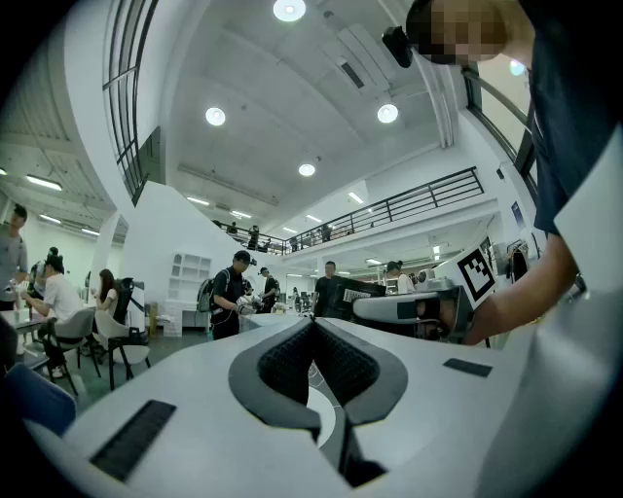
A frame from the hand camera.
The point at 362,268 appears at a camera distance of 8.0 metres.
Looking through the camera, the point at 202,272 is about 3.6 metres away.
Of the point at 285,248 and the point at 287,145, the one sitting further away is the point at 285,248.
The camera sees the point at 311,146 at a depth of 5.4 metres.
